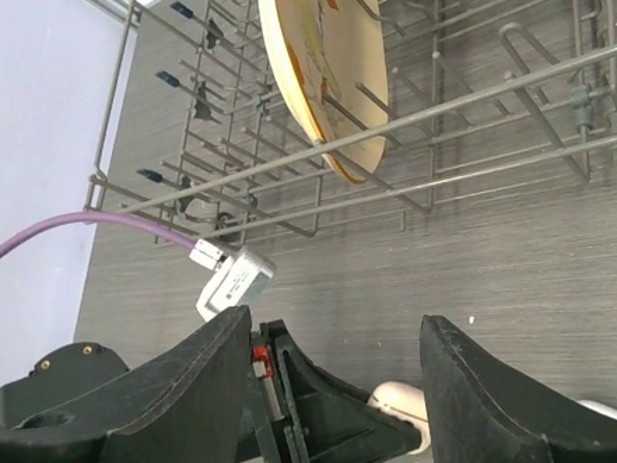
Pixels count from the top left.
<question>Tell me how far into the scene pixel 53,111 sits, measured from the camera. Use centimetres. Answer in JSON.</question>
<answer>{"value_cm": 85.2}</answer>
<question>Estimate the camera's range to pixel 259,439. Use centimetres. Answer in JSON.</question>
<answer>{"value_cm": 31.9}</answer>
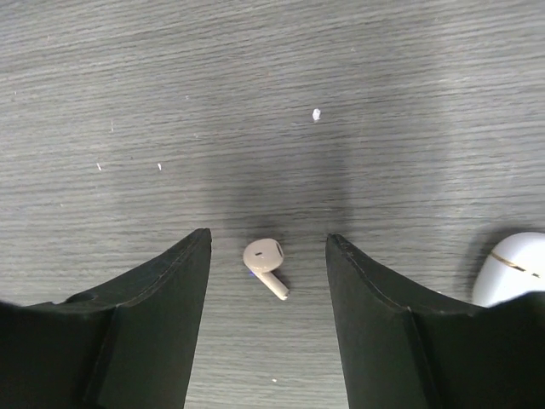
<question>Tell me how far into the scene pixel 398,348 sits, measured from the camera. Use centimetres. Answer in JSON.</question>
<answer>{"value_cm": 6.6}</answer>
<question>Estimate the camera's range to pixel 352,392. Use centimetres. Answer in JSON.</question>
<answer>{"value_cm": 10.2}</answer>
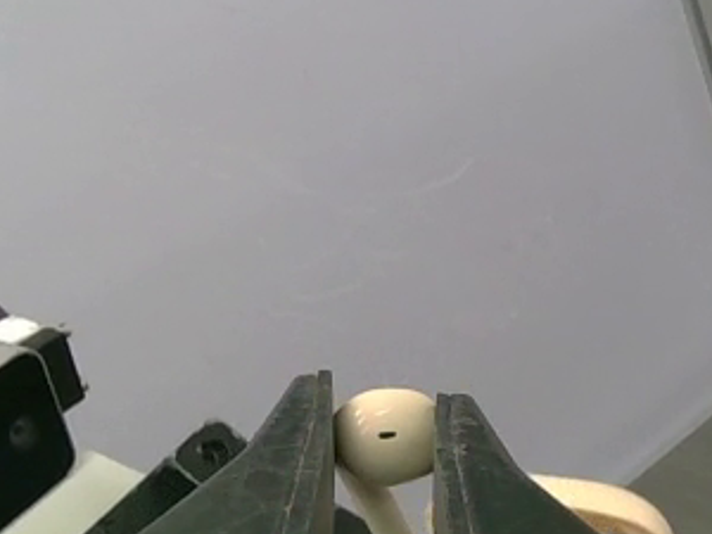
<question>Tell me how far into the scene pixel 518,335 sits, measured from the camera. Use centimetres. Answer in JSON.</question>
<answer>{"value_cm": 79.8}</answer>
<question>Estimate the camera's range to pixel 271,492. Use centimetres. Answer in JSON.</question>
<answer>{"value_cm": 9.7}</answer>
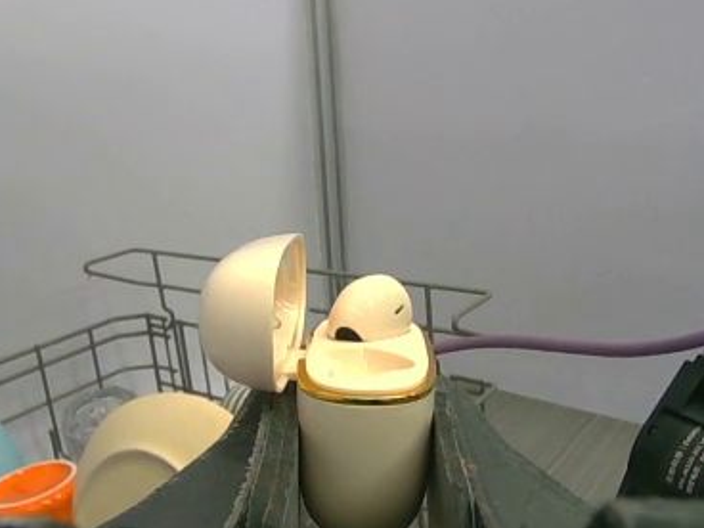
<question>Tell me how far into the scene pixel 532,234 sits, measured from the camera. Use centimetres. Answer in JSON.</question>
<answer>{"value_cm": 91.9}</answer>
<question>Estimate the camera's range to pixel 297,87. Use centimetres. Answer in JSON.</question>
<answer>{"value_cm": 103.3}</answer>
